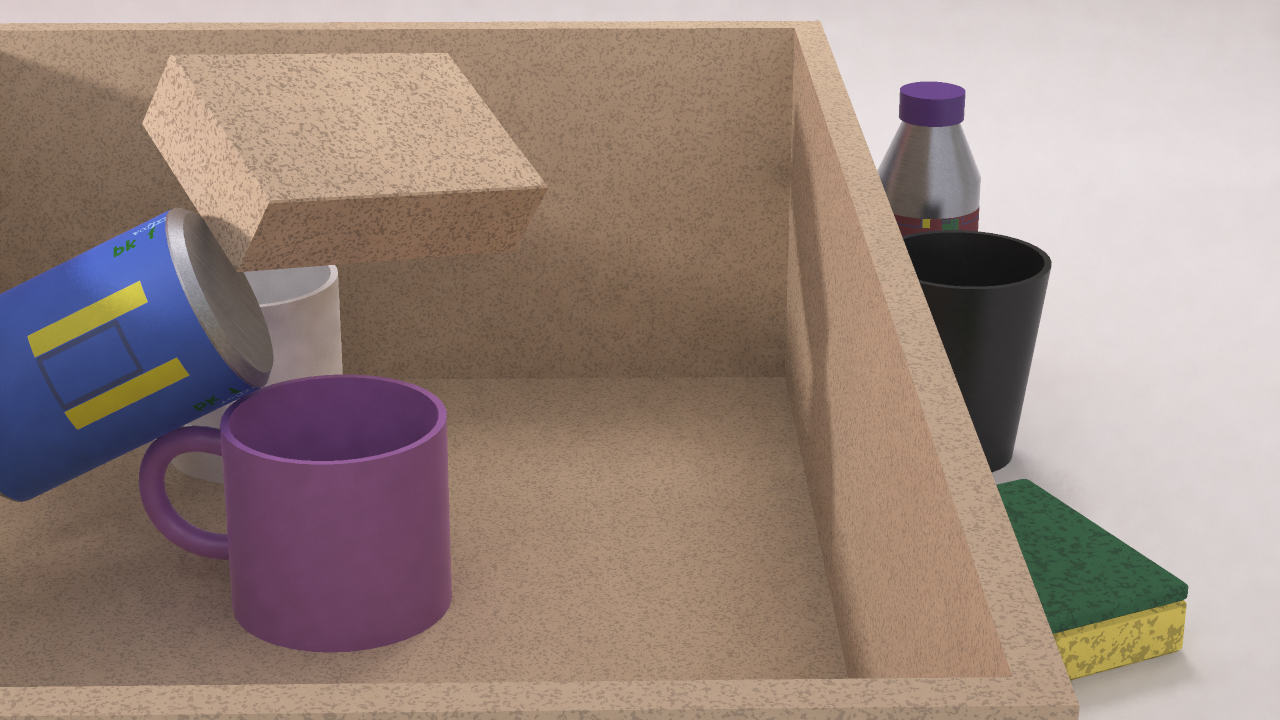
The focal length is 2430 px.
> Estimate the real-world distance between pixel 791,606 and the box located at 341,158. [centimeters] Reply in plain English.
The distance separating pixel 791,606 and the box located at 341,158 is roughly 24.2cm.
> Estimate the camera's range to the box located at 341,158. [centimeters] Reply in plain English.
From the lens, the box located at 341,158 is about 92.3cm away.
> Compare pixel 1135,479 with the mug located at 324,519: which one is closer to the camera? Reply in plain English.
Of pixel 1135,479 and the mug located at 324,519, the camera is closer to the mug located at 324,519.
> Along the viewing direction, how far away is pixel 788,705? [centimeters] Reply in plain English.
In this image, the depth of pixel 788,705 is roughly 53.0cm.
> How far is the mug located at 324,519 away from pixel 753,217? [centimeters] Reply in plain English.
The vector from the mug located at 324,519 to pixel 753,217 has a length of 31.2cm.
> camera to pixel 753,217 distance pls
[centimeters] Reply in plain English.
Pixel 753,217 lies at roughly 110.7cm from the camera.
